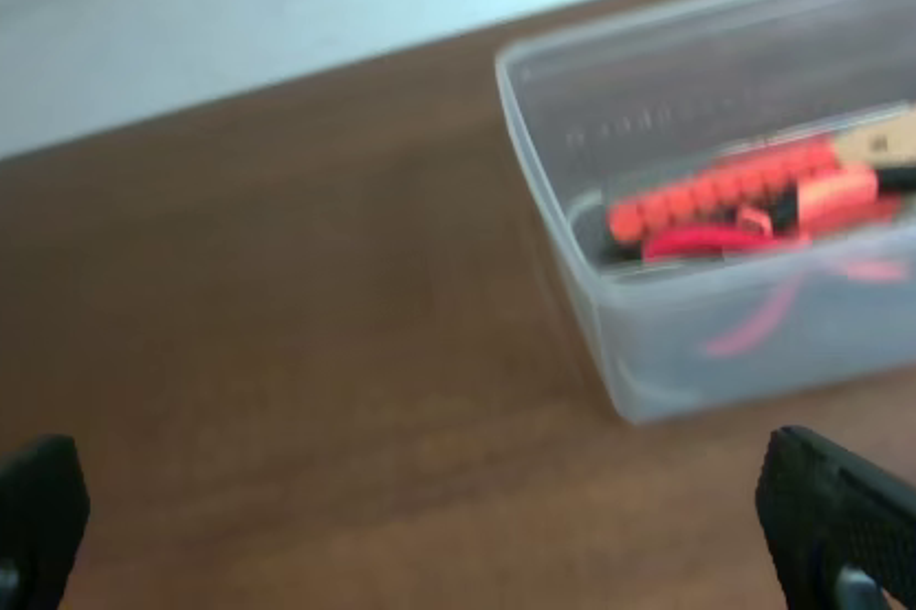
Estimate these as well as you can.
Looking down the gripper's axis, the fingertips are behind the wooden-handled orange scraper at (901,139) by 11.3 in.
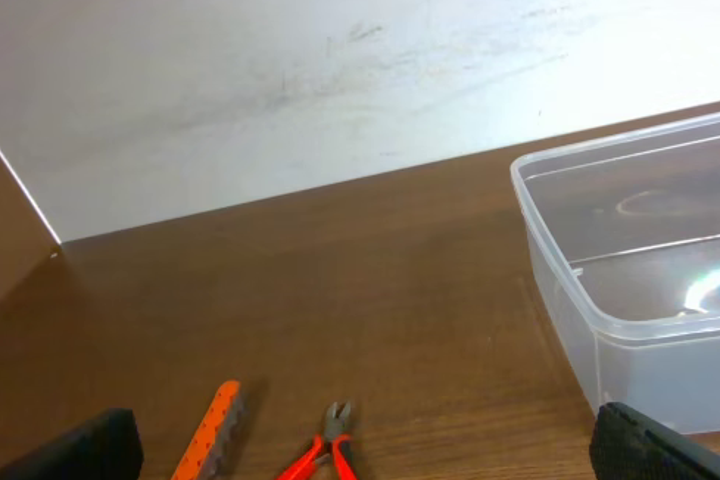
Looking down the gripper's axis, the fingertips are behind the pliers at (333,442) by 5.9 in.
